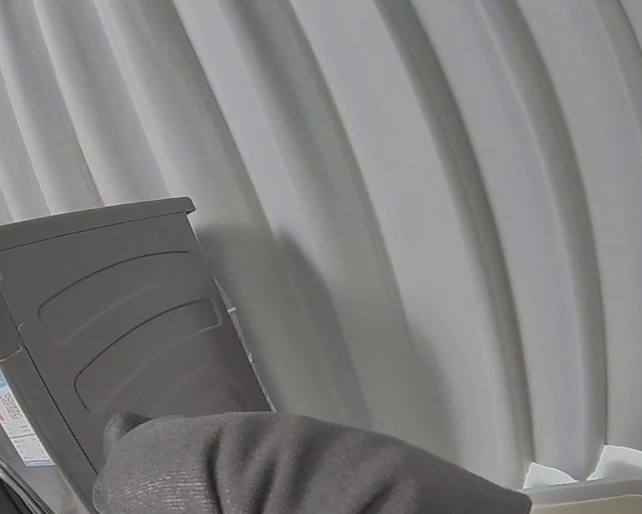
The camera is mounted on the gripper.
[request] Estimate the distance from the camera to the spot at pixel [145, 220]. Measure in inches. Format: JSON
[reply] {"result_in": 20.8}
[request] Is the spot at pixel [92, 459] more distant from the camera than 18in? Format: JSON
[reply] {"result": false}
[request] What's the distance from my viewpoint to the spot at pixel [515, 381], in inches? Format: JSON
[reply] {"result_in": 27.2}
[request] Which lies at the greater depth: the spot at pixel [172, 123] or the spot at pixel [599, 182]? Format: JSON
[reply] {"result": "spot at pixel [172, 123]"}
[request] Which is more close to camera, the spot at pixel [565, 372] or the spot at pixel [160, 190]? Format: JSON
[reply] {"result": "spot at pixel [565, 372]"}
